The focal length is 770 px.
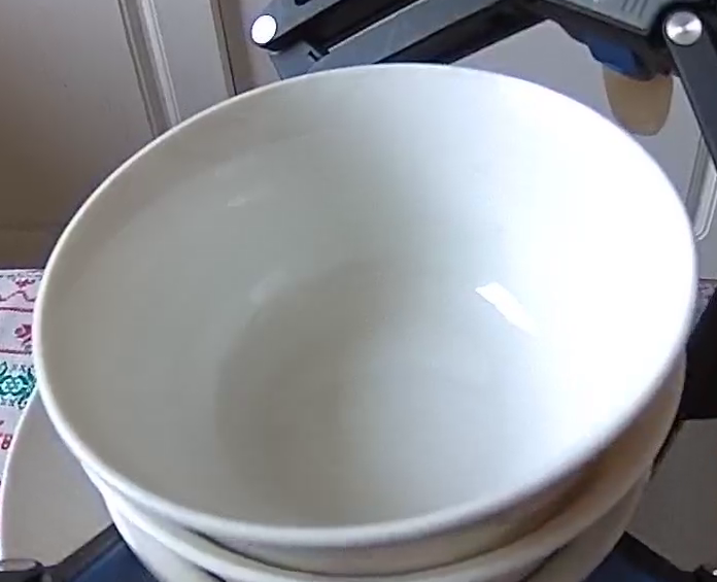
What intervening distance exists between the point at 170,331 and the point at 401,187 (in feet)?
0.181

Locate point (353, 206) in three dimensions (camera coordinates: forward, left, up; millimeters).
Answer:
(160, 1, 18)

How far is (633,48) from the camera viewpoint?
0.150 m

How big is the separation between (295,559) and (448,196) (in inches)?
3.45

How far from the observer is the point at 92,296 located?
0.420 feet

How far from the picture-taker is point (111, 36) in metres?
0.709

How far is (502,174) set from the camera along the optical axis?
15.1cm

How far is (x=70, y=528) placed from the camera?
16.8cm

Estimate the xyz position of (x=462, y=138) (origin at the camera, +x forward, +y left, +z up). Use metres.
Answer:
(0.152, -0.021, 0.031)

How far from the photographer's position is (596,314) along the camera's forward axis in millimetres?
137

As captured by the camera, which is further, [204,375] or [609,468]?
[204,375]

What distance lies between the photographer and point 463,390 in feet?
0.480

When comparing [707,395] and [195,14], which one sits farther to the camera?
[195,14]

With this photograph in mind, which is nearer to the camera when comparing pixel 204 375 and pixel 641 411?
pixel 641 411

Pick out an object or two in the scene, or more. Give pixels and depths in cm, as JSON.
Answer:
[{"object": "white plate", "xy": [50, 474], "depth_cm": 17.6}]

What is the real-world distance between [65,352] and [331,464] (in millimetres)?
52

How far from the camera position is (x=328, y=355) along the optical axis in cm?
15.4

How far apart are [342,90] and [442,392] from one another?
0.064 meters
